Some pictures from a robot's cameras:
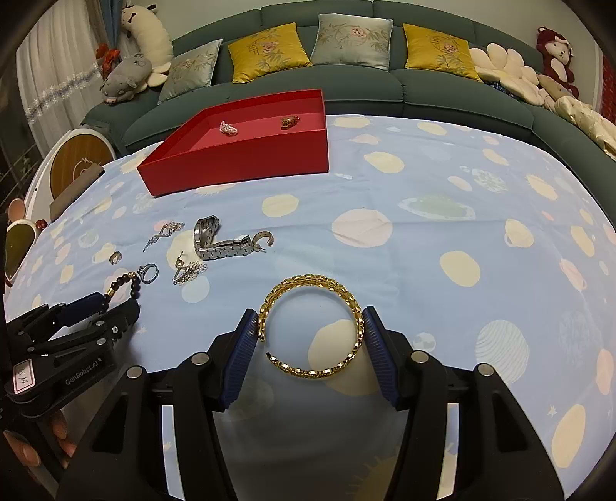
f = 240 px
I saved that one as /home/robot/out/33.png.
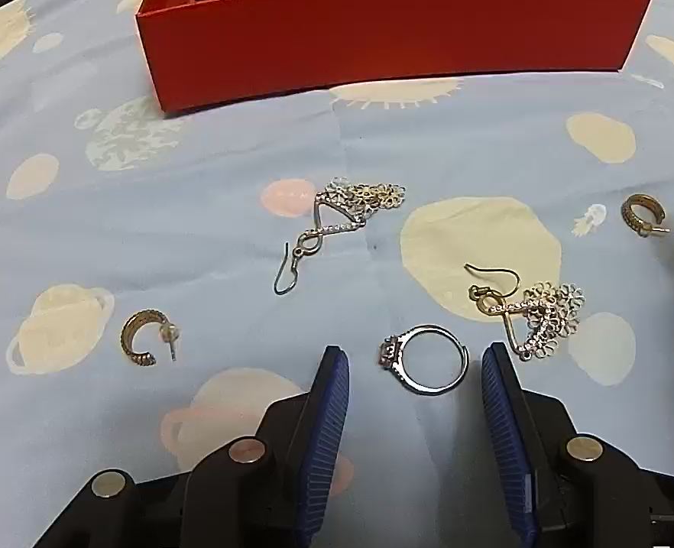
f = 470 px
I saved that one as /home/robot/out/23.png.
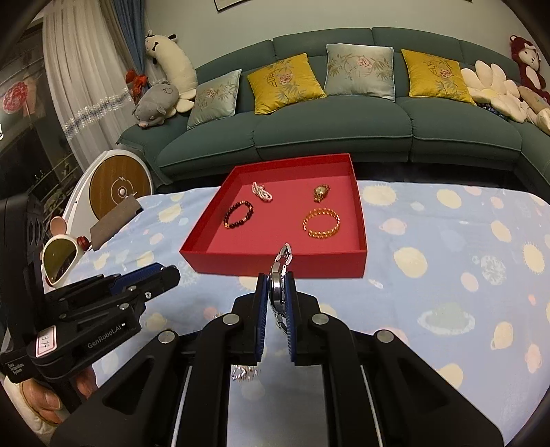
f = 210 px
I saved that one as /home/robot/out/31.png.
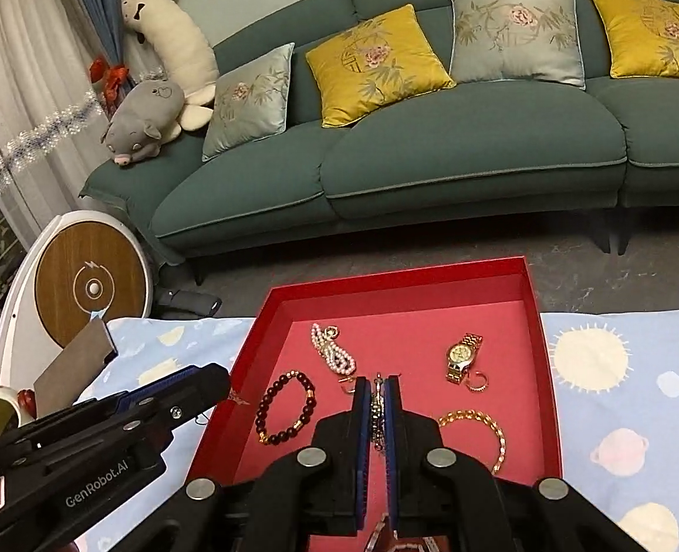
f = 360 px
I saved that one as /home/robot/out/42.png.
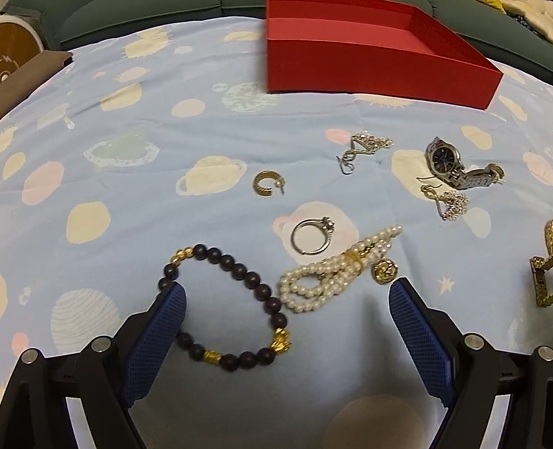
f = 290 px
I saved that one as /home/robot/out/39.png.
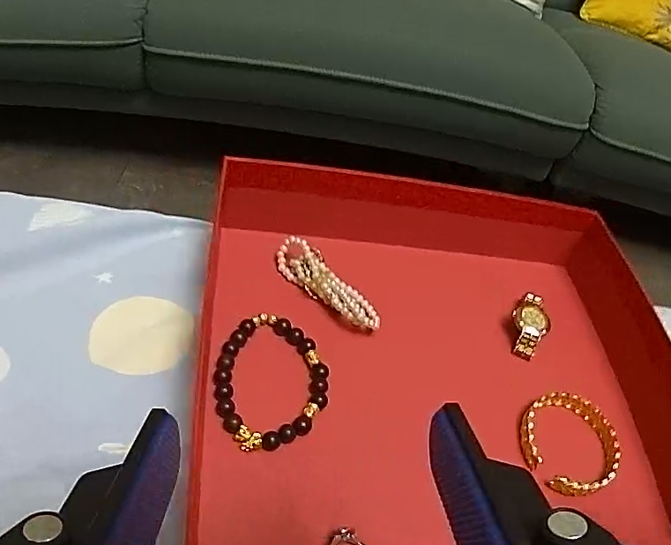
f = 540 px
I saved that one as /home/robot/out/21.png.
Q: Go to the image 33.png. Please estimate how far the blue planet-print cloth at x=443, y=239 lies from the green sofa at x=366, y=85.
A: 83.7 cm
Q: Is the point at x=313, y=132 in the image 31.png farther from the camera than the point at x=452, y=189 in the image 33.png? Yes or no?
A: Yes
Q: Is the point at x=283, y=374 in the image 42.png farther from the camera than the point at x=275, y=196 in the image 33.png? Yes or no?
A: Yes
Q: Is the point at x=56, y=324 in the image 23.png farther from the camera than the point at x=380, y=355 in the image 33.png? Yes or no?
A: Yes
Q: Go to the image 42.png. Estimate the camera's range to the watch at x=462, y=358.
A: 25.6 cm
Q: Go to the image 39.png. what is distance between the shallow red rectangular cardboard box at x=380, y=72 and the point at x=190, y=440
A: 28.3 cm
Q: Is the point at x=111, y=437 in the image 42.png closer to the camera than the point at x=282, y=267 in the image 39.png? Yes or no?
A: Yes
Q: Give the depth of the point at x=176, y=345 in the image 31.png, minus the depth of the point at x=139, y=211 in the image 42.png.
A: -110.5 cm
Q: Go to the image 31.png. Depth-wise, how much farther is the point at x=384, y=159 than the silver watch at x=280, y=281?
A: 70.8 cm
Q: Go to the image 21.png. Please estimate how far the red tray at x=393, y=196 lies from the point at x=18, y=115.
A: 108.9 cm
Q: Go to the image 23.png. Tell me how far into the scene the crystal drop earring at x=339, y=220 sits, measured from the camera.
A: 15.9 cm
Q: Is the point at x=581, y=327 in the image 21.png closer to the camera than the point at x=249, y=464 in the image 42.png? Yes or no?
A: No
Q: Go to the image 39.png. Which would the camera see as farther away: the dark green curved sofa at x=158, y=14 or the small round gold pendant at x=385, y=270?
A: The dark green curved sofa
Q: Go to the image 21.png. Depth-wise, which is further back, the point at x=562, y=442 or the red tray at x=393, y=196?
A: The red tray at x=393, y=196
